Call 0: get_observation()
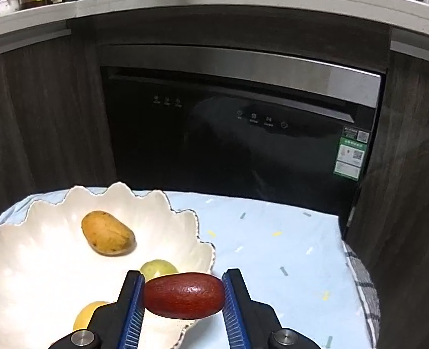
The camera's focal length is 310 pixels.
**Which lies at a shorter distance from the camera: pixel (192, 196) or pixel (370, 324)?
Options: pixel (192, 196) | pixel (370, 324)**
pixel (370, 324)

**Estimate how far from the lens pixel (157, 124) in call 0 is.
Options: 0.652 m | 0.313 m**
0.652 m

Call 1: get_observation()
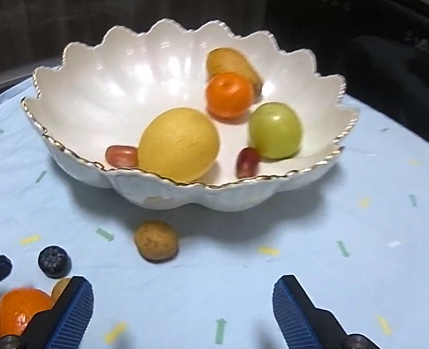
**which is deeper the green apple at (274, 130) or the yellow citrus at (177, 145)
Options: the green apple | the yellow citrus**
the green apple

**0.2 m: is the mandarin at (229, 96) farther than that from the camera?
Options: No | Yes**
Yes

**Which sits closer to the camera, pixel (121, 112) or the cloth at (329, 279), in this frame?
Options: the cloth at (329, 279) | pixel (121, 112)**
the cloth at (329, 279)

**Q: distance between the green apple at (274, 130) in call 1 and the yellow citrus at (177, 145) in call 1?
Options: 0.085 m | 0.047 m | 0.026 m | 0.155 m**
0.085 m

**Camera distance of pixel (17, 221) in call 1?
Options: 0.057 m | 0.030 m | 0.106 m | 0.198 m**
0.198 m

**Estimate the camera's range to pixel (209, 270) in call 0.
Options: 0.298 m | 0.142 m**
0.298 m

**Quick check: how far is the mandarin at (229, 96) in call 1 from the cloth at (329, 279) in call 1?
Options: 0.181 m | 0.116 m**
0.181 m

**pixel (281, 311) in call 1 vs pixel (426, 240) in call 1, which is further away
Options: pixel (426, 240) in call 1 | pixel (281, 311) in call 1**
pixel (426, 240) in call 1

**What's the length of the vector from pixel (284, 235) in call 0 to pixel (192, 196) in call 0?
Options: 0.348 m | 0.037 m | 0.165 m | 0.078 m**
0.165 m

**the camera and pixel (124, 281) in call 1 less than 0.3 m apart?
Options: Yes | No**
Yes

